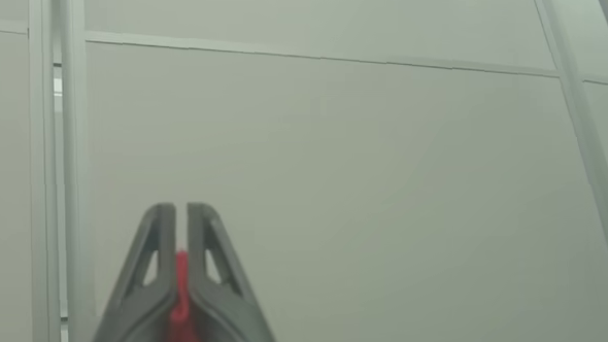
Estimate how far from the lens the point at column 480, row 98 is. In cm, please. No need to be exact. Number only. 76
The point at column 458, row 3 — depth (cm)? No need to be exact. Number only. 81
Estimate depth: the point at column 55, row 58. In cm, please. No need to be exact. Number only. 52
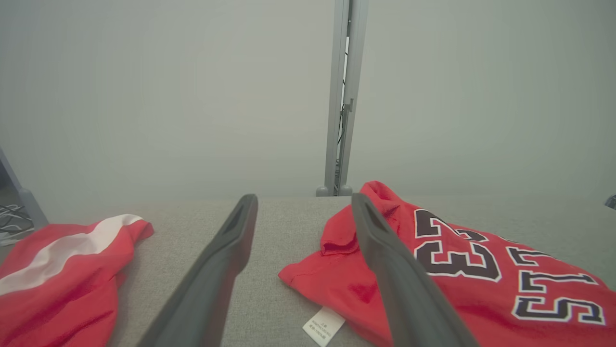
Estimate how far from the lens the point at column 136, row 52 is. In cm, please. No need to be exact. Number only. 54
The point at column 519, row 221 — depth (cm)? No need to be exact. Number only. 37
Estimate depth: the point at column 64, row 287. In cm, please. No need to be exact. Number only. 20
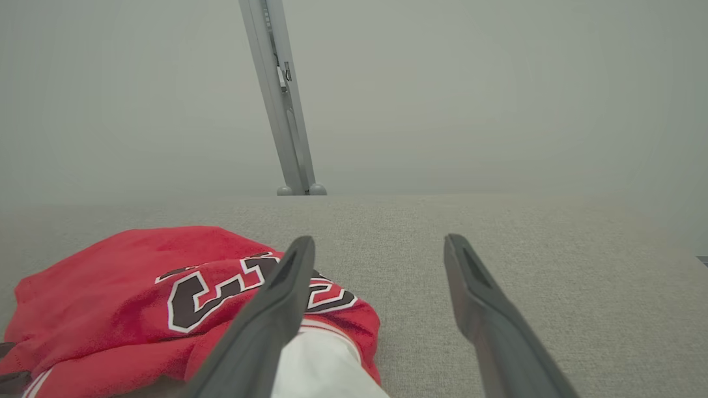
Estimate how far from the lens the point at column 187, row 138 is. In cm, please. No need to be exact. Number only. 74
The point at column 689, row 99 — depth (cm)? No need to be exact. Number only. 52
Estimate depth: the point at column 704, row 29. In cm, please. No need to be exact. Number only. 47
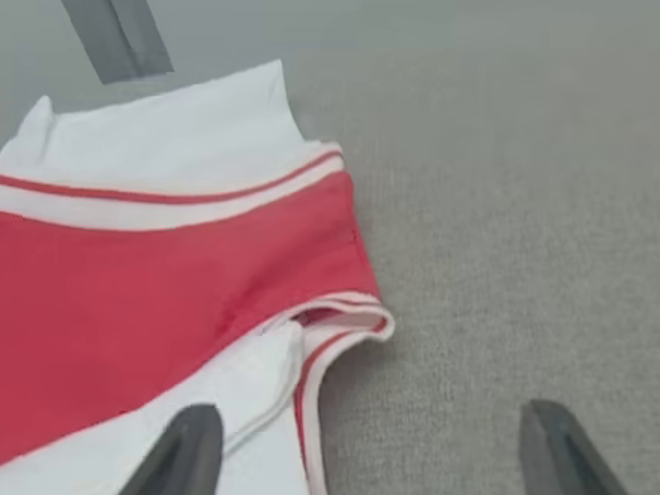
Estimate how far from the lens the point at column 653, row 125 is. In cm, please. No need to be exact. Number only. 28
The point at column 390, row 338 — depth (cm)? No need to be exact. Number only. 21
Estimate depth: the point at column 626, row 59. In cm, please. No need to be exact. Number only. 32
